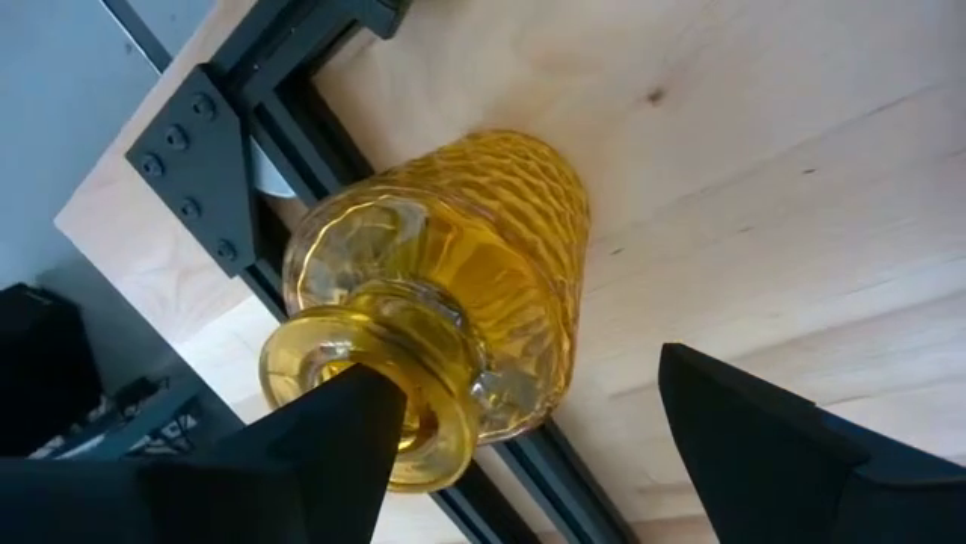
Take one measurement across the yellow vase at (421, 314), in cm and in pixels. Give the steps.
Real size ~ 8.6 cm
Edge pixels: (401, 489), (441, 148)
Size in pixels = sqrt((441 - 401)**2 + (489 - 148)**2) = 343 px
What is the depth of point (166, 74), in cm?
18.0
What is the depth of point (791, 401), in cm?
7.7
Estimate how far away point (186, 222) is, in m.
0.193
